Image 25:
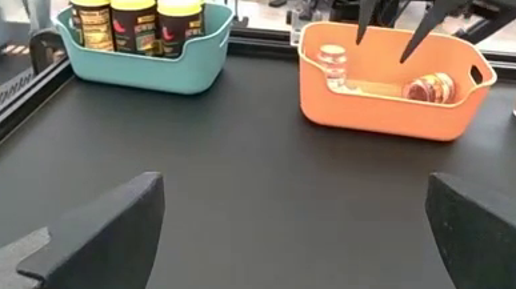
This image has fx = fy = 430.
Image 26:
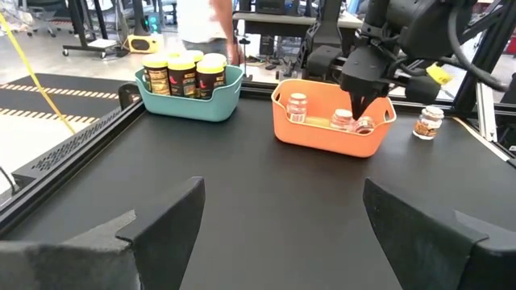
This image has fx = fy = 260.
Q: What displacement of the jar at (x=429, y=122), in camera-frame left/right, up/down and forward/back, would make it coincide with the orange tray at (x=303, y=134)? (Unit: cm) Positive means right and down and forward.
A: -25.7, +2.7, -5.7
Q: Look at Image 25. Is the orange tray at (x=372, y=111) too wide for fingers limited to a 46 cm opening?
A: No
